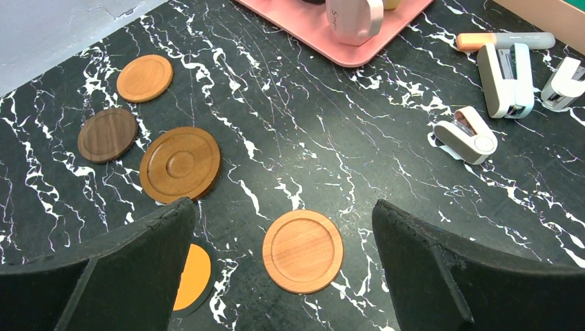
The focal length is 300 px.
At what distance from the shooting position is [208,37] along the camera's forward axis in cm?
48.7

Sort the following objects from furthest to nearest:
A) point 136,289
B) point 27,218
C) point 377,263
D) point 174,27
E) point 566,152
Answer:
point 174,27 > point 27,218 > point 566,152 > point 377,263 > point 136,289

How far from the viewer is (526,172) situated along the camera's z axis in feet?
1.10

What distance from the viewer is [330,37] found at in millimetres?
446

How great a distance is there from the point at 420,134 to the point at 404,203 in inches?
3.65

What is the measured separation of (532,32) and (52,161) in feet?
2.26

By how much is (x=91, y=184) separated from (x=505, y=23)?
623 millimetres

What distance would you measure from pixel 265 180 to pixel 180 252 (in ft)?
0.80

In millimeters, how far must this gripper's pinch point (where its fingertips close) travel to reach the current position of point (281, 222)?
197

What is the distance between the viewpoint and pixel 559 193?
0.32 metres

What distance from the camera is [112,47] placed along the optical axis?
0.51 metres

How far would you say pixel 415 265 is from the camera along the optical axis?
9.9 centimetres

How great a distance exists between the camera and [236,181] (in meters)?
0.38

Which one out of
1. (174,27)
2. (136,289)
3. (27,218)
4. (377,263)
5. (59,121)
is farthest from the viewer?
(174,27)

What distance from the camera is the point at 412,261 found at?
10.2 cm

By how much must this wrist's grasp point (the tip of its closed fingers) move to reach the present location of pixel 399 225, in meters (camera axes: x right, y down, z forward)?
(0.045, 0.004, -0.036)

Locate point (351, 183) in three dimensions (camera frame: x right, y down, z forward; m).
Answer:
(0.077, 0.018, 0.356)

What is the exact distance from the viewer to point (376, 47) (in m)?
0.42

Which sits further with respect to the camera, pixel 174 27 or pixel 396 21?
pixel 174 27

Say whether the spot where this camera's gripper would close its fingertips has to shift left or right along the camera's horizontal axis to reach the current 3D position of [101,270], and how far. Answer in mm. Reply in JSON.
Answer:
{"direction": "left", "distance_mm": 45}

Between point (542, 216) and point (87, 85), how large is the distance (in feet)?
2.12

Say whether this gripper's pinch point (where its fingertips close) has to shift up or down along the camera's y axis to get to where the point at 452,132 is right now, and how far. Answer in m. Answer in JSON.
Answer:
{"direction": "up", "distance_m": 0.059}

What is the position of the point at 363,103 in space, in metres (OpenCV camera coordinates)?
(0.102, -0.087, 0.399)

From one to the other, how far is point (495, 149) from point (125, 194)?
0.45m

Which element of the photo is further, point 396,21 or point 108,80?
point 108,80

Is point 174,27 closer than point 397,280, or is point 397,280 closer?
point 397,280

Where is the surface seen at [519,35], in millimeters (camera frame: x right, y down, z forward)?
(308, -176, 390)
